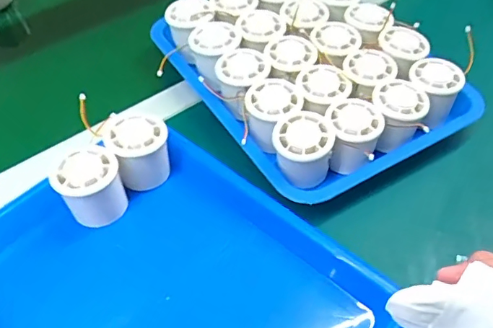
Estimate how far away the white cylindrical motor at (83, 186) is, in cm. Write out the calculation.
Endpoints: (69, 153), (118, 219)
Actual size ≈ 7.5 cm
Apparent size = sqrt((118 - 69)^2 + (219 - 153)^2) = 82 px
Focal length ≈ 490 px
Distance = focal length * actual size / apparent size = 490 * 7.5 / 82 = 44.8 cm
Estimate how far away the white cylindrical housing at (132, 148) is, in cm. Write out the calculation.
Endpoints: (136, 114), (137, 191)
Actual size ≈ 7.4 cm
Apparent size = sqrt((137 - 136)^2 + (191 - 114)^2) = 77 px
Distance = focal length * actual size / apparent size = 490 * 7.4 / 77 = 47.1 cm
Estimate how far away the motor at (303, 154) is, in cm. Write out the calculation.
Endpoints: (304, 111), (304, 189)
Actual size ≈ 7.7 cm
Apparent size = 189 - 111 = 78 px
Distance = focal length * actual size / apparent size = 490 * 7.7 / 78 = 48.4 cm
